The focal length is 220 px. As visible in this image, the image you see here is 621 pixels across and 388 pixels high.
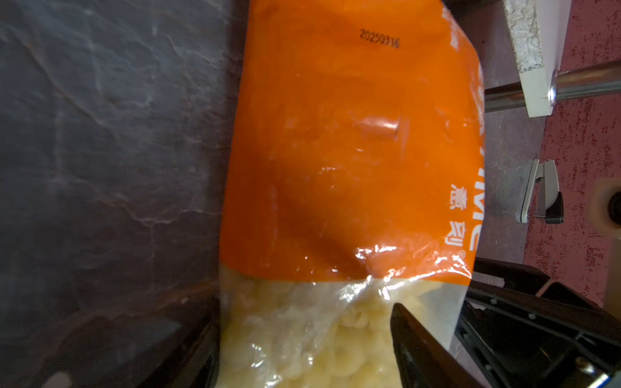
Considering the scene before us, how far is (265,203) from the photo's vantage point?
84mm

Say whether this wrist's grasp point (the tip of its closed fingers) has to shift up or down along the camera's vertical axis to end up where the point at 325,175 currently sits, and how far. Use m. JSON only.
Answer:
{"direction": "up", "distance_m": 0.057}

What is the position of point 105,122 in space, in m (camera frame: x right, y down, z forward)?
(-0.065, -0.021, 0.070)

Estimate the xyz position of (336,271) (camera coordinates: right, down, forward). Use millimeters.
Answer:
(12, 31, 91)

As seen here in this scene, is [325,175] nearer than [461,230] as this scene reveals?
Yes

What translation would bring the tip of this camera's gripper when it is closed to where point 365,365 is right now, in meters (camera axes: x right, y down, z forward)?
(0.026, 0.020, 0.002)

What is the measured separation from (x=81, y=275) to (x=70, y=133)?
4.2 cm

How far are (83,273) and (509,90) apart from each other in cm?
34.3

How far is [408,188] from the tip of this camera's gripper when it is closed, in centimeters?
7.0

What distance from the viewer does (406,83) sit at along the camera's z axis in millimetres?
94

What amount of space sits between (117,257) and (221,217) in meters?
0.036

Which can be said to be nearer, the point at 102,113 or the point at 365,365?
the point at 102,113

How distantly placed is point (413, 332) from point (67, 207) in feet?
0.387

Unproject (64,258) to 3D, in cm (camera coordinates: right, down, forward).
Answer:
(-7.5, 1.9, 6.7)

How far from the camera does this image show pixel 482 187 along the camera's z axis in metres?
0.123

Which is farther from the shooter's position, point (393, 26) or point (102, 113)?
point (393, 26)

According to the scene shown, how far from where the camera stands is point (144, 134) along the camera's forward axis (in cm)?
7.7

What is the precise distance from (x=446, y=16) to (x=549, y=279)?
181mm

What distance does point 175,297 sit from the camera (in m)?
0.087

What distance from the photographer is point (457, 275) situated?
11.6 cm

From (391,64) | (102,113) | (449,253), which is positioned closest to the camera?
(102,113)

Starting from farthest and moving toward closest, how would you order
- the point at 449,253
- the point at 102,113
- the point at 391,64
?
the point at 449,253 → the point at 391,64 → the point at 102,113

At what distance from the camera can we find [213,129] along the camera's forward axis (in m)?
0.090

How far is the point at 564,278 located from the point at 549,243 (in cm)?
8.0

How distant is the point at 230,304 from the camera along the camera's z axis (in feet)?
0.283

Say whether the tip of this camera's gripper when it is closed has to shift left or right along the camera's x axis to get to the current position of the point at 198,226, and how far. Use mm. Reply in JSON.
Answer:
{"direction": "left", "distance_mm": 44}

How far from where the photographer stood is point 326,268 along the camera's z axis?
90mm
